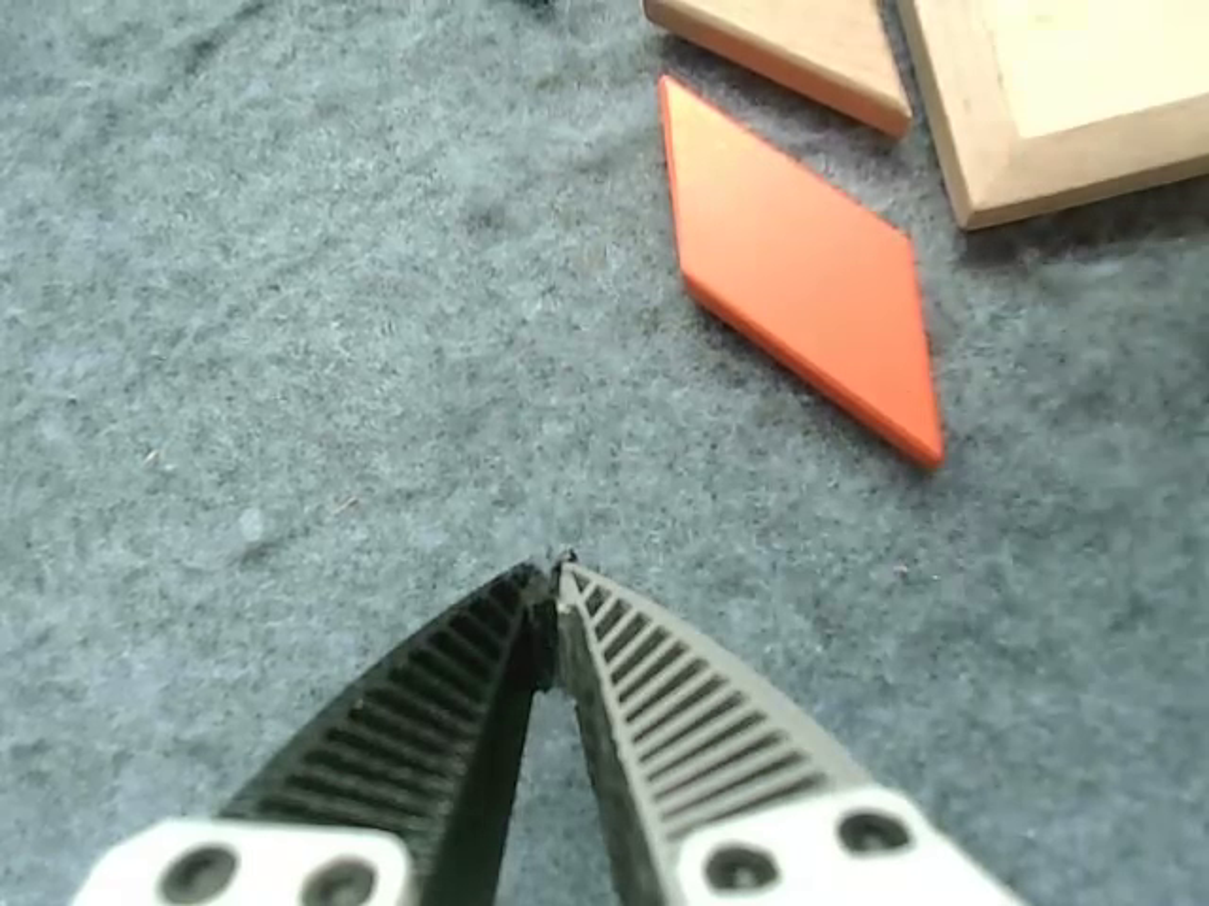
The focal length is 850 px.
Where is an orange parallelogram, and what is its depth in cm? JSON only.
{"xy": [803, 265], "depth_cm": 13.0}
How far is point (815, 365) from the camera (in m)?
0.13
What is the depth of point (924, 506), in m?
0.13
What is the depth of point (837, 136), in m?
0.14
